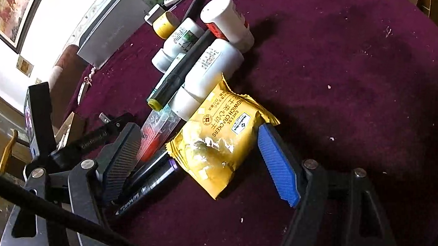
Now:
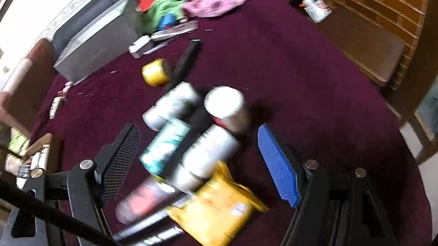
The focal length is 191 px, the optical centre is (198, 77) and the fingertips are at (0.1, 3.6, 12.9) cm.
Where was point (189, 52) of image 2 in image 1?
[194, 1]
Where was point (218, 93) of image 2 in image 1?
[210, 3]
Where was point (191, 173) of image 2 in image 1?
[192, 94]
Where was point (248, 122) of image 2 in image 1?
[251, 37]
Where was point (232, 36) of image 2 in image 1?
out of view
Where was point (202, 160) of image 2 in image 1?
[201, 74]
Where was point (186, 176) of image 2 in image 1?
[186, 98]
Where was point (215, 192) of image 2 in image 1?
[215, 106]
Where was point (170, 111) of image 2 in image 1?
[175, 47]
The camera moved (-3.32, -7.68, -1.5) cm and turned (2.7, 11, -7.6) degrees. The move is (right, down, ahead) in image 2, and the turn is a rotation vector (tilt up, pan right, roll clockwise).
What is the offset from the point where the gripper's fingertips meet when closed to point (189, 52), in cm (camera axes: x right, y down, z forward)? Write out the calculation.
Match in image 1: (194, 1)
Lens distortion: too large to triangulate
Depth by eye ≈ 32.6 cm
Right of the camera = (x - centre x) · depth / focal length = (189 - 198) · 32.6 / 191 = -1.5 cm
Down from the camera = (y - centre y) · depth / focal length = (52 - 77) · 32.6 / 191 = -4.3 cm
From the fingertips = (right, down, depth) - fingertips = (-1.5, -4.3, 32.6) - (0.1, 3.6, 12.9) = (-1.6, -7.9, 19.7) cm
Between the fingers? no
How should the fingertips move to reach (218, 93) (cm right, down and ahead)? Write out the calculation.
Match in image 1: (210, 3)
Lens distortion: small
Without the rotation = (210, 3) rotated by (-2.7, -11, 7.6) degrees = (182, 13)
Disparity in y = 13 - 93 = -80 px
Pixels from centre = 13 - 77 = -64 px
Depth = (focal length · move down - pixels from centre · move ahead) / disparity = (191 · (-7.68) - (-64) · (-1.5)) / (-80) = (-1466.88 - 96) / (-80) = -1562.88 / (-80) = 19.5 cm
Right of the camera = (x - centre x) · depth / focal length = (218 - 198) · 19.5 / 191 = 2.0 cm
Down from the camera = (y - centre y) · depth / focal length = (93 - 77) · 19.5 / 191 = 1.6 cm
From the fingertips = (right, down, depth) - fingertips = (2.0, 1.6, 19.5) - (0.1, 3.6, 12.9) = (1.9, -2.0, 6.6) cm
Between the fingers? no
